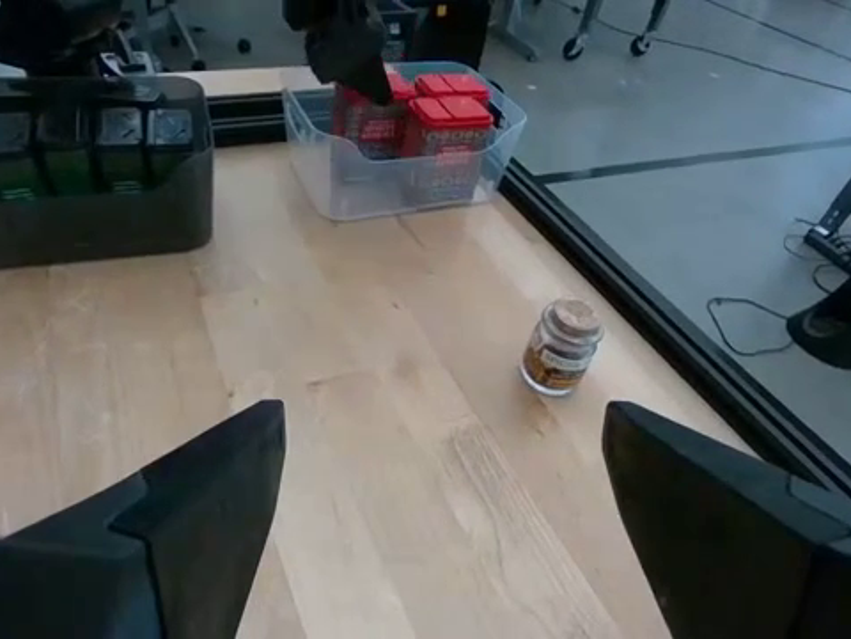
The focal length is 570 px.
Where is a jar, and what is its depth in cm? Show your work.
Position in the image: (564, 347)
Endpoints: (539, 392), (584, 302)
Size in the image = sqrt((584 - 539)^2 + (392 - 302)^2) = 101 px
Real size: about 6.7 cm
Depth = focal length * real size / size in the image = 570 * 6.7 / 101 = 37.8 cm
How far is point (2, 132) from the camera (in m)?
0.369
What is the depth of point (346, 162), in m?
0.453
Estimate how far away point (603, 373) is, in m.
0.401
